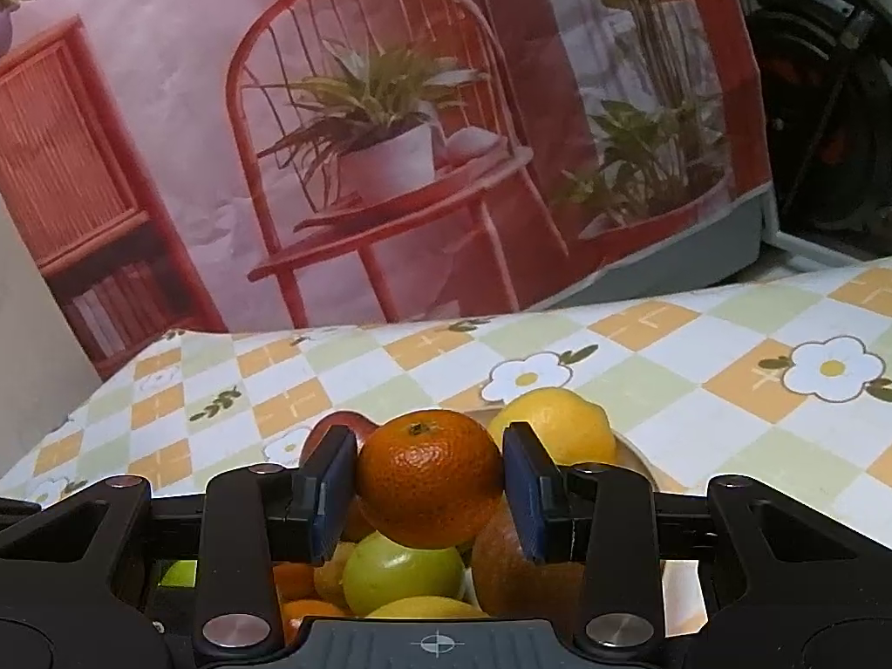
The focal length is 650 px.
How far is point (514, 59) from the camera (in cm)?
93.0
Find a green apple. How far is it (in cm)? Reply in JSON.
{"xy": [384, 572], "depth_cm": 22.3}
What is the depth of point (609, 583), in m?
0.07
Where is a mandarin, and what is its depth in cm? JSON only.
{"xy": [427, 482], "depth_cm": 12.5}
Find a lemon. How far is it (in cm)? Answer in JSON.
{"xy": [573, 431], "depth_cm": 24.8}
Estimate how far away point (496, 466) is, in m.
0.13
